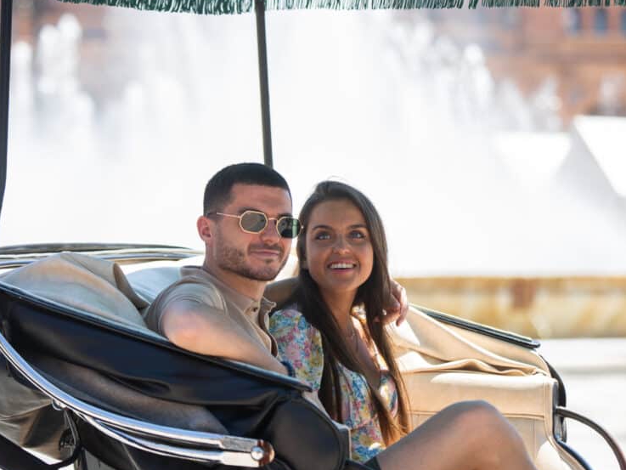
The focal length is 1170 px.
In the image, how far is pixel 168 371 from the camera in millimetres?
2492

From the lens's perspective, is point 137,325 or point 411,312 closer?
point 137,325

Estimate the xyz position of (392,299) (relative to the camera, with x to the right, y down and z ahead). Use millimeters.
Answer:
(235, 190, 3435)

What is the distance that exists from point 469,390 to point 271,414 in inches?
50.4

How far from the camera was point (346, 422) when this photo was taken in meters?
3.10

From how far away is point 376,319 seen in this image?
3.40 metres

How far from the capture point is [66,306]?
267cm

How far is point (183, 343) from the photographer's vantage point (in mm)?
2521

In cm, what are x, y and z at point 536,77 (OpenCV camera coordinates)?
(740, -521, 3862)

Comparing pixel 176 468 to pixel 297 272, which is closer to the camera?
pixel 176 468

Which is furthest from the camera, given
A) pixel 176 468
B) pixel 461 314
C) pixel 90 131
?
pixel 90 131

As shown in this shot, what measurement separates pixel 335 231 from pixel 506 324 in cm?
641

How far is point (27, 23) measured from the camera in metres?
37.3

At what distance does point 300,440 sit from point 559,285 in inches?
289

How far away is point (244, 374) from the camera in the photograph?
2.47 meters

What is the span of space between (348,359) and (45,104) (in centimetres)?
3020

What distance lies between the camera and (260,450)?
7.74ft

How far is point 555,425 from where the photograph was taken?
3552mm

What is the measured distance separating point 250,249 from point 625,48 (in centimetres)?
3919

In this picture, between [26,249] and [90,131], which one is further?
[90,131]

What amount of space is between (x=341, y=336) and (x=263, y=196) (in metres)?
0.53

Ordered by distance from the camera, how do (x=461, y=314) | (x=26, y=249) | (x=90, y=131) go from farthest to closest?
1. (x=90, y=131)
2. (x=461, y=314)
3. (x=26, y=249)

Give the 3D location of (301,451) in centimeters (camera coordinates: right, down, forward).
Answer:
(-2, 44, 238)
